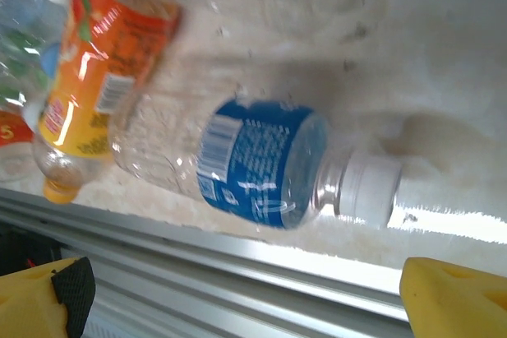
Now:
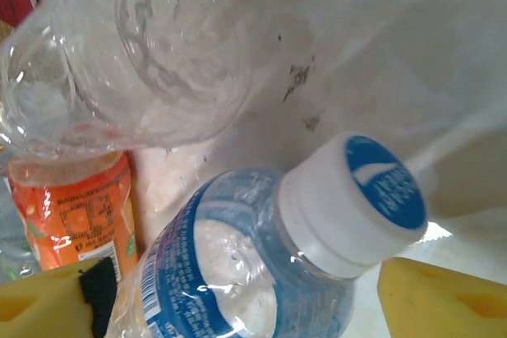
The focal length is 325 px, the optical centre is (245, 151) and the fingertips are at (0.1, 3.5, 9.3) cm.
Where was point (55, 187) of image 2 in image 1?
[127, 8]
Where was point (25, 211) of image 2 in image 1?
[90, 13]
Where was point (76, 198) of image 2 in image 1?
[137, 27]
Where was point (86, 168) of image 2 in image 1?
[151, 7]
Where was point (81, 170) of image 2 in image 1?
[147, 7]
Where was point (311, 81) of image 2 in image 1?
[366, 41]
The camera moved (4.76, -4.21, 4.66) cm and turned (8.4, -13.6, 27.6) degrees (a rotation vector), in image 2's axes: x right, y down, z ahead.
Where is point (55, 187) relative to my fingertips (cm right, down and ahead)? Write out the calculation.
Match in image 1: (127, 8)
Lens distortion: small
Without the rotation = (127, 8) rotated by (-8.4, 13.6, -27.6) degrees = (173, 113)
Shift in x = 173 − 55 = 118 px
Pixels from centre = 173 − 245 = -72 px
Depth = (focal length × move right − pixels from centre × move ahead) ÷ shift = (325 × 4.76 − (-72) × 4.66) ÷ 118 = (1547 − (-335.52)) ÷ 118 = 1882.52 ÷ 118 = 16.0 cm
Right of the camera = (x − centre x) × depth ÷ focal length = (55 − 245) × 16.0 ÷ 325 = -9.4 cm
Down from the camera = (y − centre y) × depth ÷ focal length = (187 − 151) × 16.0 ÷ 325 = 1.8 cm
Offset = (right, down, depth) − fingertips = (-9.4, 1.8, 16.0) − (0.1, 3.5, 9.3) = (-9.5, -1.7, 6.7) cm
Between the fingers? no
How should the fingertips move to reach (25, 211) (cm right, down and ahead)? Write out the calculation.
Match in image 1: (90, 13)
Lens distortion: small
Without the rotation = (90, 13) rotated by (-8.4, 13.6, -27.6) degrees = (149, 133)
Shift in x = 149 − 25 = 124 px
Pixels from centre = 149 − 245 = -96 px
Depth = (focal length × move right − pixels from centre × move ahead) ÷ shift = (325 × 4.76 − (-96) × 4.66) ÷ 124 = (1547 − (-447.36)) ÷ 124 = 1994.36 ÷ 124 = 16.1 cm
Right of the camera = (x − centre x) × depth ÷ focal length = (25 − 245) × 16.1 ÷ 325 = -10.9 cm
Down from the camera = (y − centre y) × depth ÷ focal length = (211 − 151) × 16.1 ÷ 325 = 3.0 cm
Offset = (right, down, depth) − fingertips = (-10.9, 3.0, 16.1) − (0.1, 3.5, 9.3) = (-11.0, -0.5, 6.8) cm
Between the fingers? no
